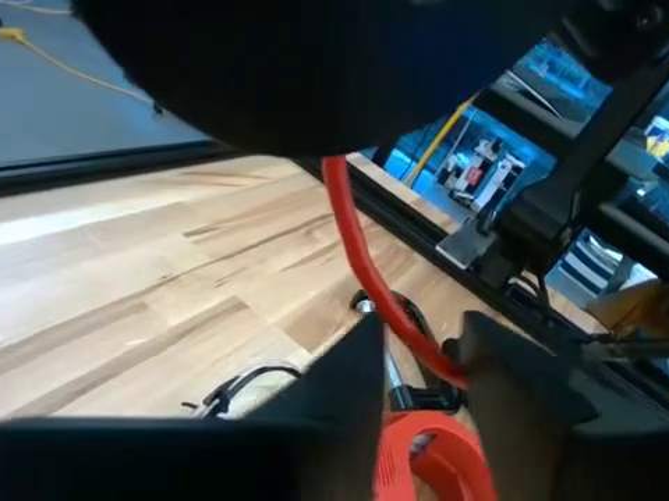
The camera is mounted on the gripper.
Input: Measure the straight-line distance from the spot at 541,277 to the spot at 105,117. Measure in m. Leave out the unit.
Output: 2.223
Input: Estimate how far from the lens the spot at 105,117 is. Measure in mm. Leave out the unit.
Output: 2217
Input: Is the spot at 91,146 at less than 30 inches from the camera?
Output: no
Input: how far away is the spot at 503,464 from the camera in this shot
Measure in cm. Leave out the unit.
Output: 7.5
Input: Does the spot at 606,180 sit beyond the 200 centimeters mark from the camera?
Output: no
